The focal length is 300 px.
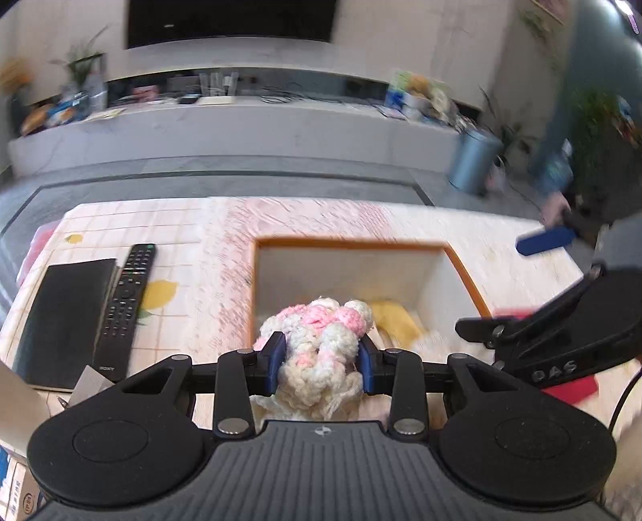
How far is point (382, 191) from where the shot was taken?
144.0cm

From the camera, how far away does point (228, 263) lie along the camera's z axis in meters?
0.39

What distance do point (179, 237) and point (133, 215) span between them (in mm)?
119

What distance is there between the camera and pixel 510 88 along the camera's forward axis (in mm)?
1552

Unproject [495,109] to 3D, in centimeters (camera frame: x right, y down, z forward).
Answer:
(125.0, -114.0, 167.7)

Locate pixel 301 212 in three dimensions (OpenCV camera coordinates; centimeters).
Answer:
(-3.6, -9.3, 50.3)

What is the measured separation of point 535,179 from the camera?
209.3 cm

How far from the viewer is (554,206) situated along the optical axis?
1.49 m

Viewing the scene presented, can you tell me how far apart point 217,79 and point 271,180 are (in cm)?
71.3

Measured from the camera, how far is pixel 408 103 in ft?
5.07

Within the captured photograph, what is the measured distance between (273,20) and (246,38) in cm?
19.8

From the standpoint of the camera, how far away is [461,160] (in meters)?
1.58

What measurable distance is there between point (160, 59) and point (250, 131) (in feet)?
2.46

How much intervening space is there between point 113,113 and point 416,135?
1.76 meters

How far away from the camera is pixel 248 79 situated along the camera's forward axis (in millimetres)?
1415

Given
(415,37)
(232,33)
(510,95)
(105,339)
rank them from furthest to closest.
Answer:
(510,95) > (415,37) > (232,33) > (105,339)

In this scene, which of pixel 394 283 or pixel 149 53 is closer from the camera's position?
pixel 394 283

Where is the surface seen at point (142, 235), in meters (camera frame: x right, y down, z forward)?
(-0.280, -0.049, 0.400)

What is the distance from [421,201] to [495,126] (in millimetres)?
1085

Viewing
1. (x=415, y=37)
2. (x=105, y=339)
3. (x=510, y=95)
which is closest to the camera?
(x=105, y=339)

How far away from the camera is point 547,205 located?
1578 mm

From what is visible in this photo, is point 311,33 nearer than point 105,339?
No

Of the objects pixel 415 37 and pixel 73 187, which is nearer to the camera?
pixel 73 187
